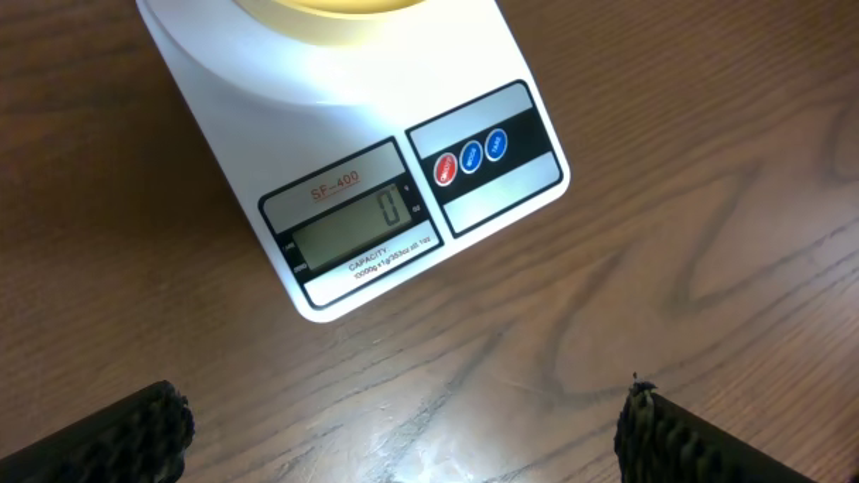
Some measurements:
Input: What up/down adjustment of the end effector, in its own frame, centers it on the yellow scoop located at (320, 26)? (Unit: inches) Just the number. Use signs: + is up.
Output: 2.9
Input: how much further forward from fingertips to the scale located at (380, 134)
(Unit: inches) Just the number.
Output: 5.5
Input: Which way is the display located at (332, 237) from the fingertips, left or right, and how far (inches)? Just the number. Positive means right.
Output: -1.3
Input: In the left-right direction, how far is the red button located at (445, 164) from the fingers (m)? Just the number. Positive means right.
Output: 0.017
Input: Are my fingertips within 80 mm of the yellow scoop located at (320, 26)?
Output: no
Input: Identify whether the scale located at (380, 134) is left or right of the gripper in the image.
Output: left
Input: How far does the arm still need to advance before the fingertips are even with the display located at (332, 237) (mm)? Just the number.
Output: 115
